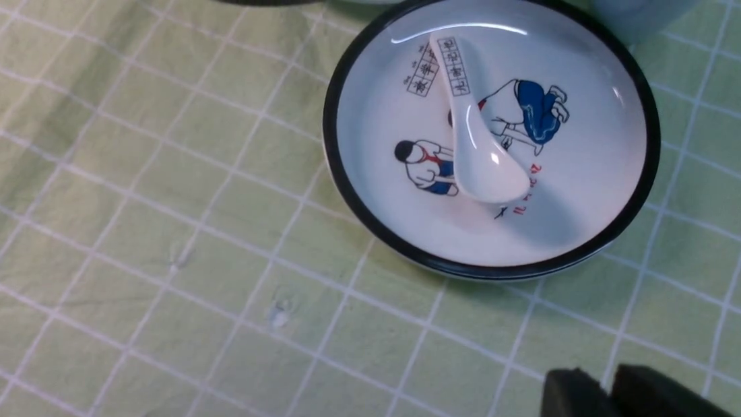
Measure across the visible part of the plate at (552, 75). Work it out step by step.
True span ≈ 18.7 cm
Opposite edges: (325, 140), (659, 140)
Apparent span = 659 − 325 = 334 px
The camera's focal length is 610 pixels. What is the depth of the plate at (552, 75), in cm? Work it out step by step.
Depth = focal length × true span ÷ apparent span = 610 × 18.7 ÷ 334 = 34.2 cm
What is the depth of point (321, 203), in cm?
35.7
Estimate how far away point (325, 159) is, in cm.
36.7
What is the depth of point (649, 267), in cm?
34.0
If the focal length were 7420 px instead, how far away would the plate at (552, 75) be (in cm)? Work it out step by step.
Depth = focal length × true span ÷ apparent span = 7420 × 18.7 ÷ 334 = 415.4 cm
